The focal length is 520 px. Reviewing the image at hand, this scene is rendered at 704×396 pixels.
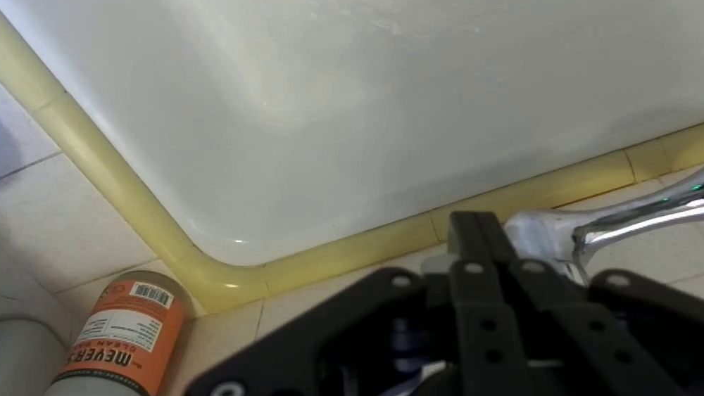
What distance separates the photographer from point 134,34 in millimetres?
411

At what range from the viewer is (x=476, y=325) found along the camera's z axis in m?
0.10

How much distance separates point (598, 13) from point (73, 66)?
1.360ft

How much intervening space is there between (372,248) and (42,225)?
10.05 inches

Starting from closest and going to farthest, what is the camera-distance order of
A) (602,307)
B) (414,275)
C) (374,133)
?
(602,307) < (414,275) < (374,133)

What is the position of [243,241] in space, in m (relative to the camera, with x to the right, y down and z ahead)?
(-0.091, 0.037, 0.441)

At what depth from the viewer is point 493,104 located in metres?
0.41

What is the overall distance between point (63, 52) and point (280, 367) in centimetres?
33.9

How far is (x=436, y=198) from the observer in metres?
0.41

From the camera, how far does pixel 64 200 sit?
0.39 m

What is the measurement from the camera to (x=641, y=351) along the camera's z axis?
0.09 metres

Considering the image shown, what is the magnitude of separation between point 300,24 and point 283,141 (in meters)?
0.11

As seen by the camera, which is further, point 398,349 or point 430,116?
point 430,116

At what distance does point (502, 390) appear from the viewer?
0.08 m

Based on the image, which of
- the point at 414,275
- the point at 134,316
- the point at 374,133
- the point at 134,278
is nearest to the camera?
the point at 414,275

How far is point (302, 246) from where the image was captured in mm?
443

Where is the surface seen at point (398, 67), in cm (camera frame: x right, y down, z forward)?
(4.5, -12.4, 48.8)

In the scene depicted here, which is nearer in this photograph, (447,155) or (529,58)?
(447,155)

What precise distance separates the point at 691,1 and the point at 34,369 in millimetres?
624

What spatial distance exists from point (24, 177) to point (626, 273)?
40.0cm

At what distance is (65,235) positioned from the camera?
415mm

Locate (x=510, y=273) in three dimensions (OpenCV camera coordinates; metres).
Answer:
(0.039, 0.019, 0.125)
